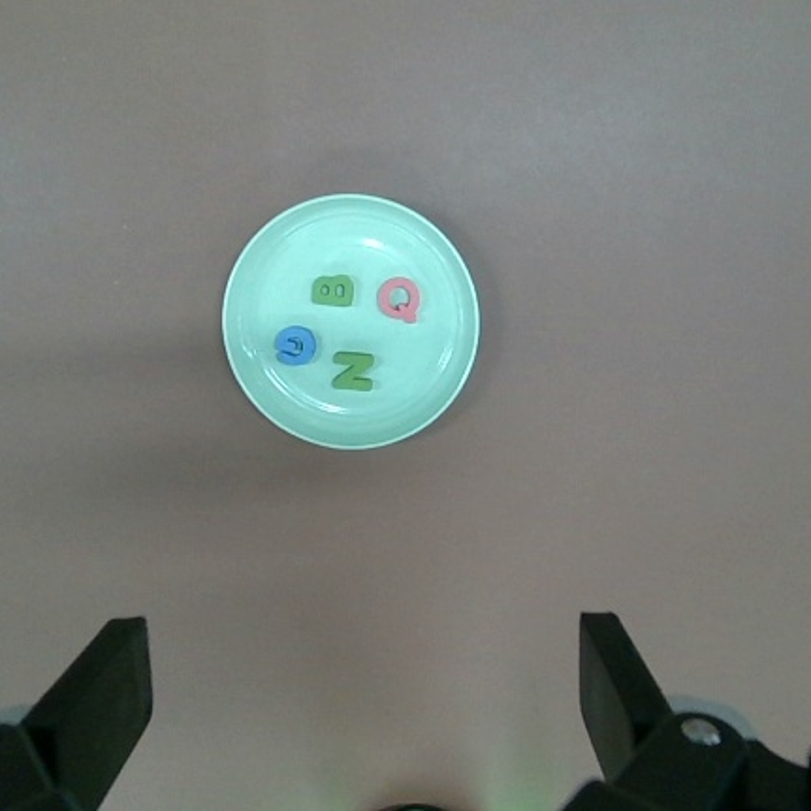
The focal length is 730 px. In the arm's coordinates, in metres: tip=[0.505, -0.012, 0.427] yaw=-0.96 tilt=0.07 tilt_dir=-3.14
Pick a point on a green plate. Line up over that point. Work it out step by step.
Green plate: pixel (352, 307)
Spot straight below the gripper: (415, 343)
Gap right in the picture: about -0.049 m
Gap up in the picture: about 0.029 m
Picture right, in the arm's axes = (cos(yaw), sin(yaw)) = (cos(-0.96), sin(-0.96)) = (0.574, -0.819)
Picture up, in the arm's axes = (-sin(yaw), cos(yaw)) = (0.819, 0.574)
Move = gap right * picture right + gap up * picture up = -0.049 * (0.574, -0.819) + 0.029 * (0.819, 0.574) = (-0.004, 0.057) m
New position = tip + move = (0.505, -0.012) + (-0.004, 0.057) = (0.501, 0.045) m
Length of the move = sqrt((-0.004)^2 + 0.057^2) = 0.057 m
Already lined up (within 0.02 m)? 0.057 >= 0.02, so no
